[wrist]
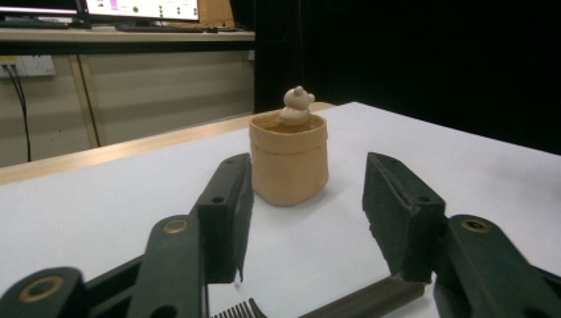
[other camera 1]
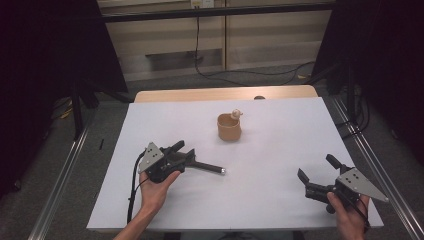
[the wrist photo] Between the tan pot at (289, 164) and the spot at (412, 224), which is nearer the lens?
The spot at (412, 224).
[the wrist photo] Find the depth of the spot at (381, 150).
42.3 cm.
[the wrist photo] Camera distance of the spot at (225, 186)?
8.0 cm.
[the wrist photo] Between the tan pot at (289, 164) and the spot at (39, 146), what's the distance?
133.9 cm.
